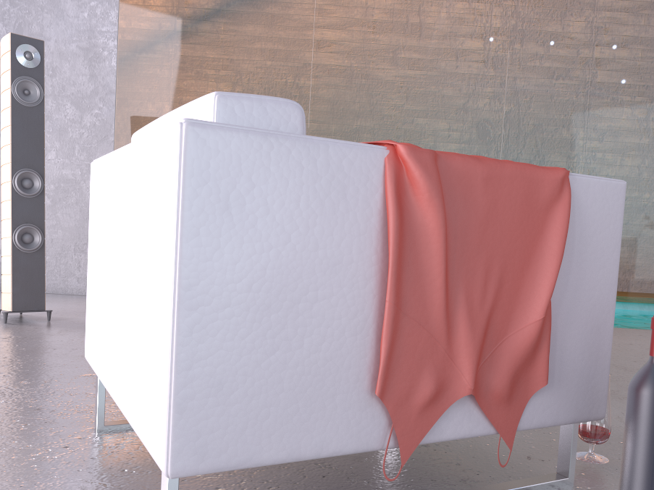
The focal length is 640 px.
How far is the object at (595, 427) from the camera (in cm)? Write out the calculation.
Edge pixels: (609, 375), (604, 463)
Actual span ≈ 23.8 cm
Span in pixels = sqrt((609 - 604)^2 + (463 - 375)^2) = 88 px
Distance from the camera = focal length * actual span / span in pixels = 640 * 23.8 / 88 = 173.1 cm
